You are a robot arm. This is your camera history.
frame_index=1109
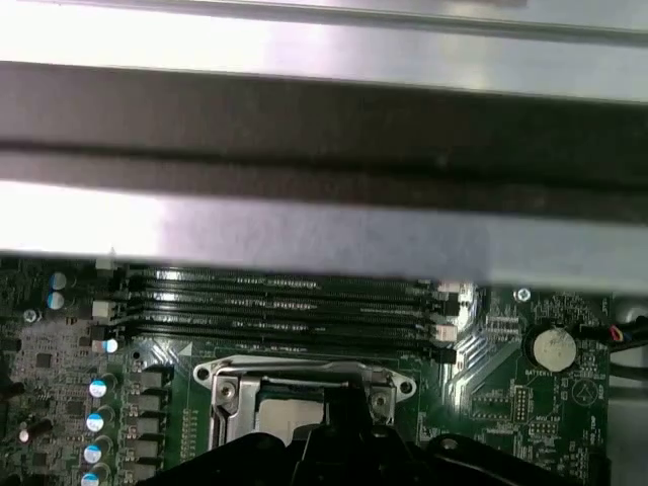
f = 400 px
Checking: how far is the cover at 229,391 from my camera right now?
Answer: The distance from the camera to the cover at 229,391 is 17.9 centimetres.
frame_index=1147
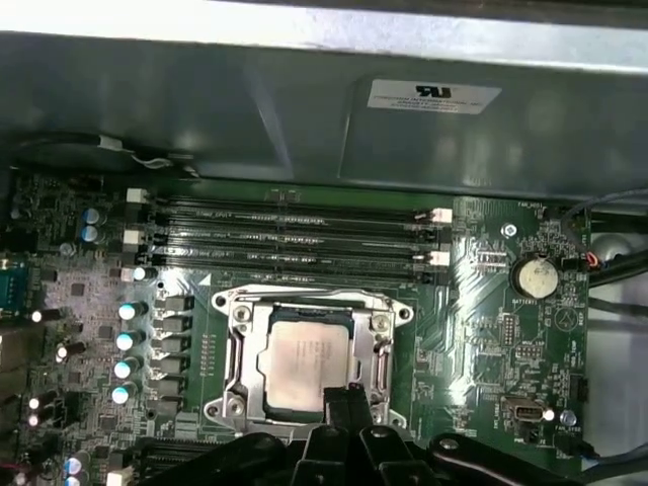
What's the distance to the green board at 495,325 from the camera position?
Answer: Along the camera's viewing axis, the green board at 495,325 is 20.6 centimetres out.
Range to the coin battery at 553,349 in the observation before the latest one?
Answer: From the lens, the coin battery at 553,349 in the observation before the latest one is about 18.1 centimetres away.
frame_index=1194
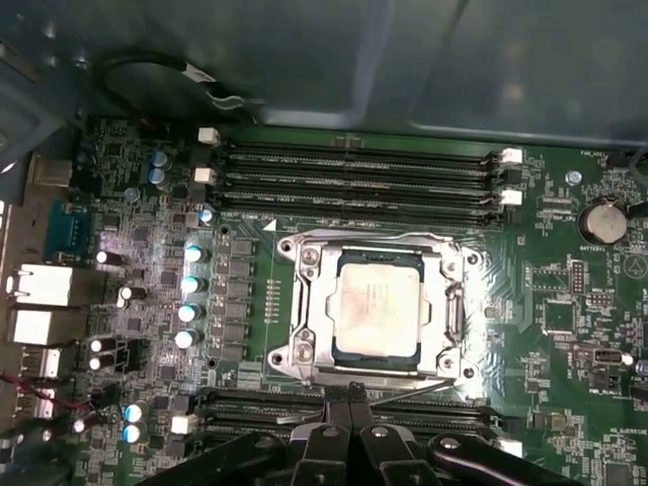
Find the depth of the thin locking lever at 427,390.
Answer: Seen from the camera, the thin locking lever at 427,390 lies at a depth of 19.4 centimetres.
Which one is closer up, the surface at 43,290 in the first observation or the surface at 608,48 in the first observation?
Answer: Of the surface at 43,290 in the first observation and the surface at 608,48 in the first observation, the one in front from the camera's view is the surface at 43,290 in the first observation.
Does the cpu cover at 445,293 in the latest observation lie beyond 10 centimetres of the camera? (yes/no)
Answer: Yes
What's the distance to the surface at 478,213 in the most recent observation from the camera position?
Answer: The distance from the camera to the surface at 478,213 in the most recent observation is 20.3 centimetres.
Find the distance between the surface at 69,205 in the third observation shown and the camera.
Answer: Looking through the camera, the surface at 69,205 in the third observation shown is about 20.1 centimetres away.
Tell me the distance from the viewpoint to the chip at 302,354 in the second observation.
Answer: The z-distance from the camera to the chip at 302,354 in the second observation is 19.7 centimetres.
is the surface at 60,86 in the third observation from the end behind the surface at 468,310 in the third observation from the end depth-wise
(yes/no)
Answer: No
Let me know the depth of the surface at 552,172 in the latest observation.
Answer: By my estimate, the surface at 552,172 in the latest observation is 20.8 centimetres from the camera.
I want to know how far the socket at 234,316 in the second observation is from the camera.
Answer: The camera sees the socket at 234,316 in the second observation at a depth of 19.9 centimetres.
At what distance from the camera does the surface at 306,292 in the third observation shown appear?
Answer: The camera sees the surface at 306,292 in the third observation shown at a depth of 19.6 centimetres.
